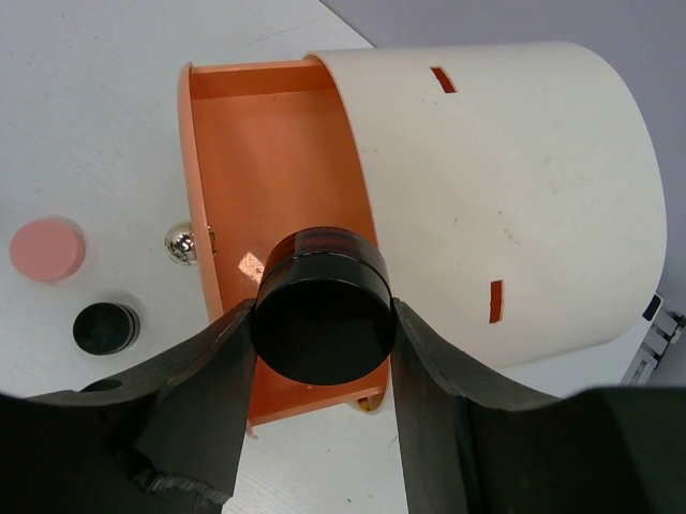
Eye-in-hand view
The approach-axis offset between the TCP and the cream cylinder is 7.3 cm.
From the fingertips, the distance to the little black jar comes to 1.7 cm.
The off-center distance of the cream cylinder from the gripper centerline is 8.2 cm to the right.
